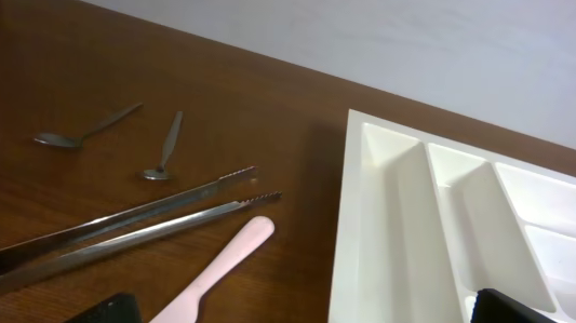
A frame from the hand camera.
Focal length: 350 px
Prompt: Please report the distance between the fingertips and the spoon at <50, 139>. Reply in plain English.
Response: The gap from the gripper tips to the spoon at <50, 139> is around 13.2 inches.

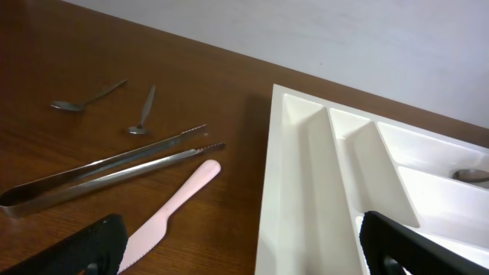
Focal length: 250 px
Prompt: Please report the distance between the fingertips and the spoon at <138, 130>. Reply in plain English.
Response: The gap from the gripper tips to the spoon at <138, 130> is around 10.6 inches.

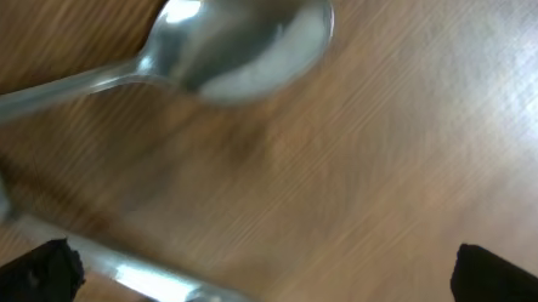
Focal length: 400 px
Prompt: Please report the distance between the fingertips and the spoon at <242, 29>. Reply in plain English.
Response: The gap from the gripper tips to the spoon at <242, 29> is around 3.2 inches.

